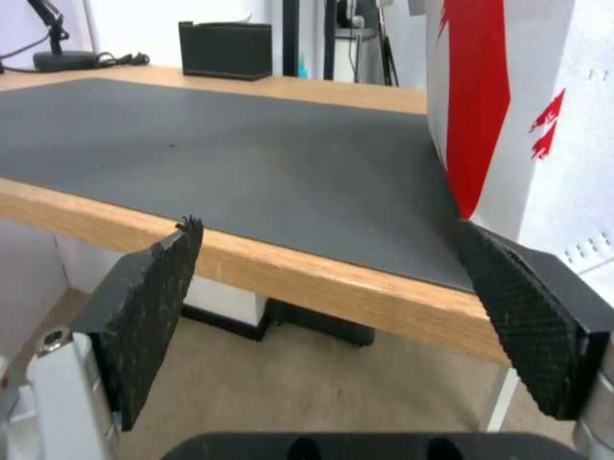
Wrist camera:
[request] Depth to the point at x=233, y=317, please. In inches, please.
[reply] 49.6 in.
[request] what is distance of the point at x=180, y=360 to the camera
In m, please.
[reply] 1.162 m.
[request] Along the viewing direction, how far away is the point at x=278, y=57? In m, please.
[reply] 1.061 m.
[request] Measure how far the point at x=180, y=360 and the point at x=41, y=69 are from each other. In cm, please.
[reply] 79.8 cm.
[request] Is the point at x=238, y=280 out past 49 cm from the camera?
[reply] No.
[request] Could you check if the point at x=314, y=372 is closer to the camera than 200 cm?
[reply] Yes.
